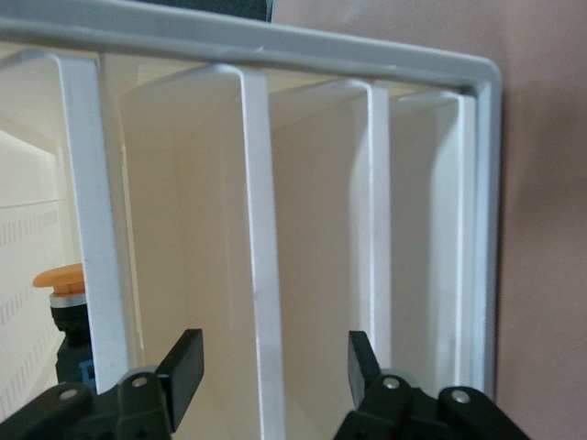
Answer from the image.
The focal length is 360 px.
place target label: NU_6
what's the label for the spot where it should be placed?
the place target label is NU_6.
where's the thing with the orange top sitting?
it's in the leftmost compartment, next to a white divider.
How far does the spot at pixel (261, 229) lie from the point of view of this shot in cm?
15.9 cm
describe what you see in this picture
a black two-fingered gripper reaches toward a pale divided container with a grey rim, with a black, orange-topped object in one section and a pinkish-brown surface off to the right.
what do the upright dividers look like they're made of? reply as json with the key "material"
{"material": "plastic"}
